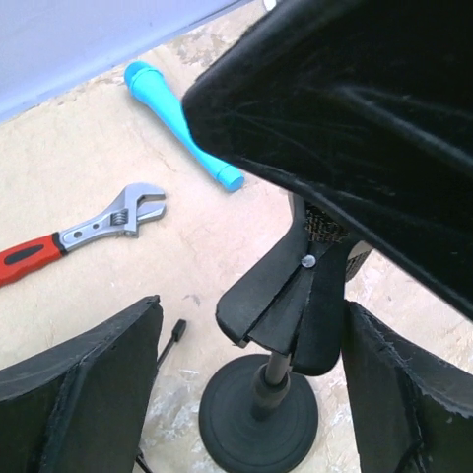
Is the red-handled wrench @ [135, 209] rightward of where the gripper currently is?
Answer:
nope
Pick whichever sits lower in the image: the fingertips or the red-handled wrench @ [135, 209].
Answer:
the fingertips
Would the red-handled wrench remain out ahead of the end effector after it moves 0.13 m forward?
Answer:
yep
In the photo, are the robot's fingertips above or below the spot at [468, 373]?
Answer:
above
